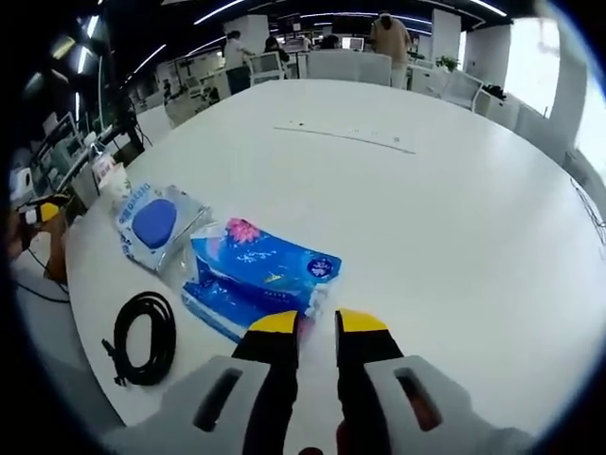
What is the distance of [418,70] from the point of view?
1.859 metres

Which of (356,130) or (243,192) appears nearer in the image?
(243,192)

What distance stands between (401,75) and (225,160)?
2.622m

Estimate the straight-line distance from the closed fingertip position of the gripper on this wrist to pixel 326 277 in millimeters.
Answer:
31

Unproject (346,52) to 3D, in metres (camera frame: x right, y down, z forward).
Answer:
(0.171, -0.870, 0.748)

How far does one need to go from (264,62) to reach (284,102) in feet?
8.454

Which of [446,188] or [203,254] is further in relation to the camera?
[446,188]

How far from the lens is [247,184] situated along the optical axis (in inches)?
10.73

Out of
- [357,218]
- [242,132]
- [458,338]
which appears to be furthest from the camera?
[242,132]

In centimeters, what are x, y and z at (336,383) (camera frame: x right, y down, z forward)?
(1.8, 12.3, 11.5)

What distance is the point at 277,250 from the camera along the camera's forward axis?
172mm

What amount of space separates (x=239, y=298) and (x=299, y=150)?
25.3 centimetres

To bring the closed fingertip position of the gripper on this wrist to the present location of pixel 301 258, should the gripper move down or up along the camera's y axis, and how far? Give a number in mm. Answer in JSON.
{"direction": "up", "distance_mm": 25}

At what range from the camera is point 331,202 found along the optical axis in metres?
0.237

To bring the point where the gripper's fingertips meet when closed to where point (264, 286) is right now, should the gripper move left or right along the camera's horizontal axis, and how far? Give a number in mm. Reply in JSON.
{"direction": "left", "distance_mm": 47}

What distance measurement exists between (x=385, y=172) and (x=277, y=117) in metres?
0.321

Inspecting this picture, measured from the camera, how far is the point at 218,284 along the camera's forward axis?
164 millimetres

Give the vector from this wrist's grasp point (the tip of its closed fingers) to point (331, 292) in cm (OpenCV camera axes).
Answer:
(0.5, 0.6, 3.9)

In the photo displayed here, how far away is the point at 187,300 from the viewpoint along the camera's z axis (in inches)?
6.20

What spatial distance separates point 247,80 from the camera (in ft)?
8.963

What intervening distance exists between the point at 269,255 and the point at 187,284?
0.095 m

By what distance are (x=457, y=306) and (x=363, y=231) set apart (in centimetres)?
12.9

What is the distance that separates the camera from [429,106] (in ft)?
1.710

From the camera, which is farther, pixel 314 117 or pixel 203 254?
pixel 314 117

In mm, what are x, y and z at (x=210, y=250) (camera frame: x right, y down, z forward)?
(-93, 26, 165)

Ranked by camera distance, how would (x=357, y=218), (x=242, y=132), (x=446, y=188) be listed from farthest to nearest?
(x=242, y=132), (x=446, y=188), (x=357, y=218)

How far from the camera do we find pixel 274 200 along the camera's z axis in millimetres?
246
